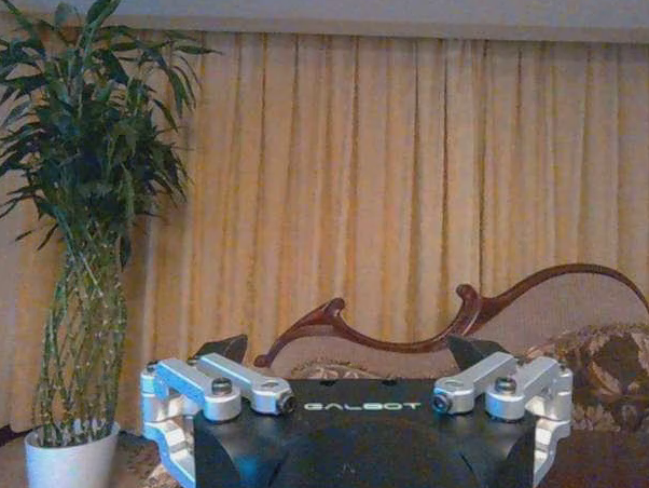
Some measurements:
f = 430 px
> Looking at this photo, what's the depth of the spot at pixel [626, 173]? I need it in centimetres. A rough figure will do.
~238 cm.
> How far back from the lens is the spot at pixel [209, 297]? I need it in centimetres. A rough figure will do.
~239 cm.
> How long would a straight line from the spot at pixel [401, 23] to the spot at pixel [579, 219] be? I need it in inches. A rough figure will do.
~58 in.
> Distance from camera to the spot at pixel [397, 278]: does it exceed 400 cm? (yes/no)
No.
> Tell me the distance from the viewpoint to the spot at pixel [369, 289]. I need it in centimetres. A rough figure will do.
~235 cm.
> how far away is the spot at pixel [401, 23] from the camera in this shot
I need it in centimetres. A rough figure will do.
~221 cm.
